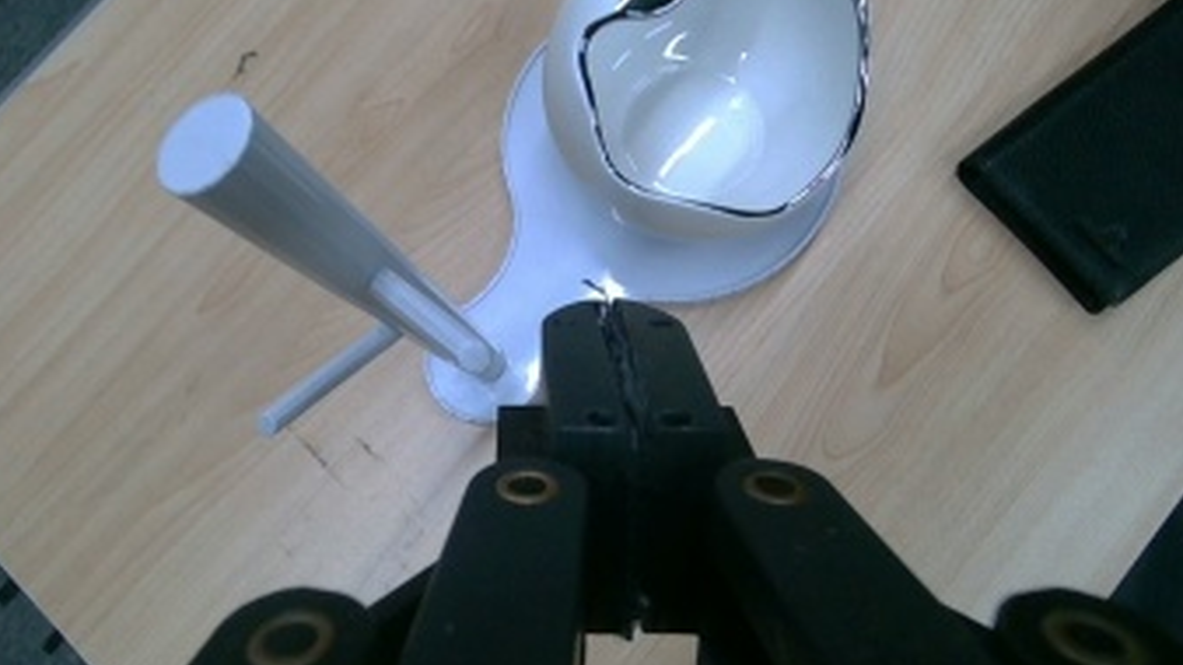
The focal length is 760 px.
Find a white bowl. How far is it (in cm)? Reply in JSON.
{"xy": [705, 54], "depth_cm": 37.1}
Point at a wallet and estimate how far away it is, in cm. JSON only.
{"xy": [1128, 162], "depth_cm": 34.8}
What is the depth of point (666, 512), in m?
0.08
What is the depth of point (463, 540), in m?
0.07
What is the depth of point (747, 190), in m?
0.35
